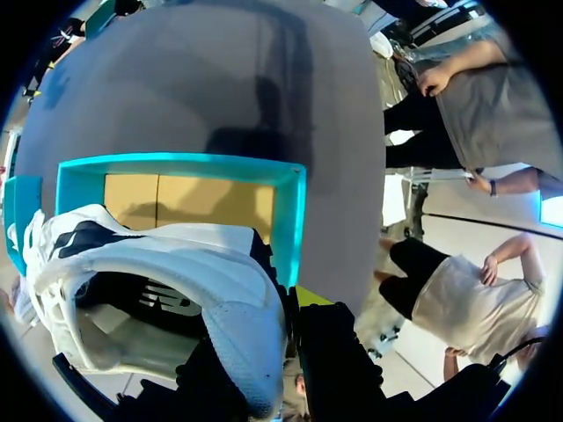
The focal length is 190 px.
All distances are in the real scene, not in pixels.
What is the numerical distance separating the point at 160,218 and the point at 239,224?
147mm

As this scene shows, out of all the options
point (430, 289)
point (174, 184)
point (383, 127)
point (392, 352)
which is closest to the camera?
point (174, 184)

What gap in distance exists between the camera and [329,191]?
13.30 inches

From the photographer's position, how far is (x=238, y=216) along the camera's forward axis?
0.307 metres

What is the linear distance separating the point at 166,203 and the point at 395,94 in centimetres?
189.2

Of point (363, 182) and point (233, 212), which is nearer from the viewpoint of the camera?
point (233, 212)

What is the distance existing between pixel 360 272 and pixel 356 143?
277 millimetres

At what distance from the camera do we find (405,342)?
4.186 ft

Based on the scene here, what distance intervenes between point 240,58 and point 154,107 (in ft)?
0.667

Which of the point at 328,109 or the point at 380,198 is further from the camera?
the point at 380,198

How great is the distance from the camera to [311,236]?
1.114ft

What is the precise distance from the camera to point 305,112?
31.6cm

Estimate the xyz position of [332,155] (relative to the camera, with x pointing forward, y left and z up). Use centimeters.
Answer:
(33.3, -10.1, 11.4)

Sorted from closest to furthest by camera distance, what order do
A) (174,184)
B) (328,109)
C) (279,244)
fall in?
(279,244), (174,184), (328,109)

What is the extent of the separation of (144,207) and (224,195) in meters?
0.157

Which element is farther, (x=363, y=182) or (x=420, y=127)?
(x=420, y=127)

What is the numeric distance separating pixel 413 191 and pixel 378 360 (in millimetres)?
1881

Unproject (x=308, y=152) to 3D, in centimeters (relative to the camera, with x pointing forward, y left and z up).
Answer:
(32.4, -5.1, 11.4)

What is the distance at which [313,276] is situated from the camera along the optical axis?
348mm

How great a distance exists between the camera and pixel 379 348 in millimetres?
1443

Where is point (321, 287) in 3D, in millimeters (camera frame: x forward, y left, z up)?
(354, -84, -149)

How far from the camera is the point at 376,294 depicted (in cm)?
132.7

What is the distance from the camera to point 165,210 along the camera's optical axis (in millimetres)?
282
